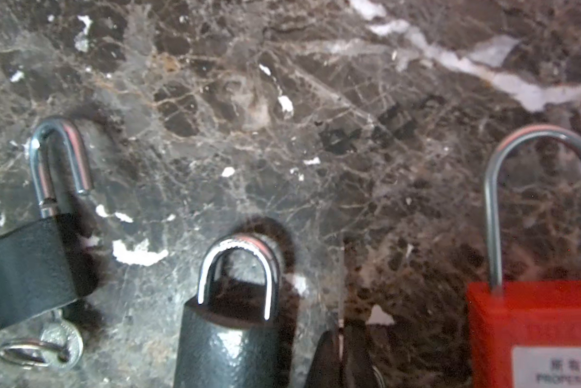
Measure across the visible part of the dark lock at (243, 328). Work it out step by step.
Real span ≈ 3.0 cm
Endpoints: (182, 320), (278, 333)
Span in the image = √((278 - 182)² + (333 - 320)²) = 97 px
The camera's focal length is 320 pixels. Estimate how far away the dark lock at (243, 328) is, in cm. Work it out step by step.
Distance = focal length · real span / span in the image = 320 · 3.0 / 97 = 9.9 cm
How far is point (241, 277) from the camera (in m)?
0.108
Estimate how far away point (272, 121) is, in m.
0.107
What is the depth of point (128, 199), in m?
0.114
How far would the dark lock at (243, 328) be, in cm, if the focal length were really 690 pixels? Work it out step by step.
Distance = focal length · real span / span in the image = 690 · 3.0 / 97 = 21.3 cm
